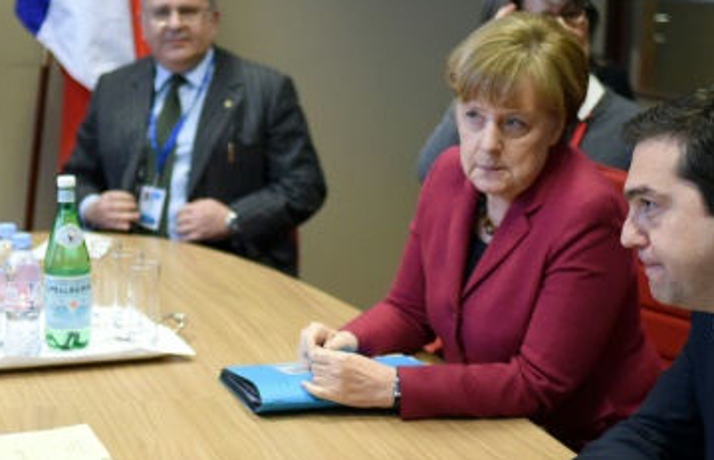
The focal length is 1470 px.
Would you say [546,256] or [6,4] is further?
[6,4]

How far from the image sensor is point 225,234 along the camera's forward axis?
14.2 ft

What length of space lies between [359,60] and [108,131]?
5.36 ft

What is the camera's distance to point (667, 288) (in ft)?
6.59

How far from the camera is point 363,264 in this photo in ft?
20.3

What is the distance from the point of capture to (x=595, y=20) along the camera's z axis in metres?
4.13

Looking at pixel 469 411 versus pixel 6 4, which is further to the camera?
pixel 6 4

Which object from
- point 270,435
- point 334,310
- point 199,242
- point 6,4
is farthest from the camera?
point 6,4

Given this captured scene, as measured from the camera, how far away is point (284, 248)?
4664mm

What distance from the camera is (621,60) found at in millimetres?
6292

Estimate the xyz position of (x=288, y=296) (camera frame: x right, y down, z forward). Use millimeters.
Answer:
(-160, 155, 3436)

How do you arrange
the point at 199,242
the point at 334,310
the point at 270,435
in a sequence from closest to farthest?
the point at 270,435 → the point at 334,310 → the point at 199,242

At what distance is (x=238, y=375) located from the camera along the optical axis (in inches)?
104

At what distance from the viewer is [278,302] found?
3373 mm

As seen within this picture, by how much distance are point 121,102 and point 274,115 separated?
490 mm

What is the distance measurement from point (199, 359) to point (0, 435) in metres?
0.58

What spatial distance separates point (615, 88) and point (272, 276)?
184 cm

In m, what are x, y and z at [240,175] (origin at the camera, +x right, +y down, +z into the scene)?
(-0.36, -0.17, 4.56)

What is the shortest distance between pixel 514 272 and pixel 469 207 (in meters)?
0.20

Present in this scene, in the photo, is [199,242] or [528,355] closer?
[528,355]

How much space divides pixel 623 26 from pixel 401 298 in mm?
3532

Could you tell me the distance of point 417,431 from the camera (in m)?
2.47

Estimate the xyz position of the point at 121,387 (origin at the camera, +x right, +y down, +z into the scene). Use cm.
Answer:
(-43, 29, 265)
